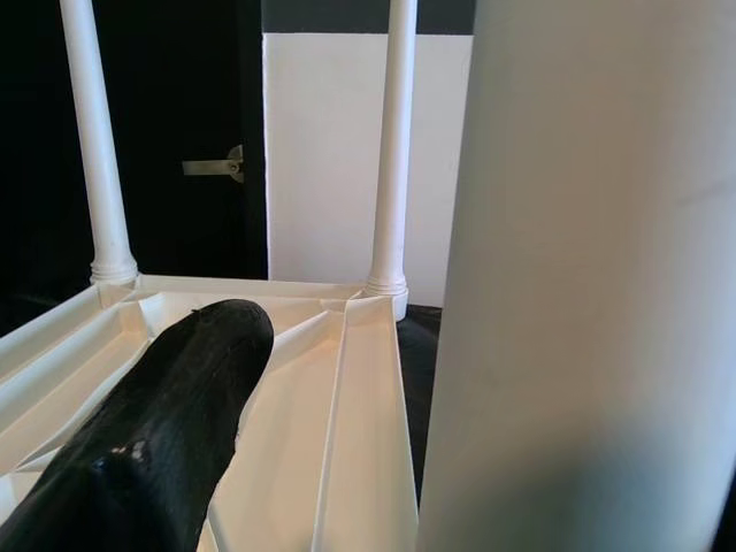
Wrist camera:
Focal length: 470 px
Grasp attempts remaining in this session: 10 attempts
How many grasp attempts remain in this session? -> 10 attempts remain.
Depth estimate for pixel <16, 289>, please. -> 824 mm.
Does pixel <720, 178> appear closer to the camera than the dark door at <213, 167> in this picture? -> Yes.
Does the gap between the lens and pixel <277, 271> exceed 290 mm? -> Yes.
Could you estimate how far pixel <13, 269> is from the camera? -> 819 mm.
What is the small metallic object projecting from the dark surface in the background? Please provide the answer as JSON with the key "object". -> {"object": "door handle"}
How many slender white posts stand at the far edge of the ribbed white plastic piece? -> Two slender white posts stand at the far edge.
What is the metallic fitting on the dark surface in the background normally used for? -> It is normally used to open and close a door by hand.
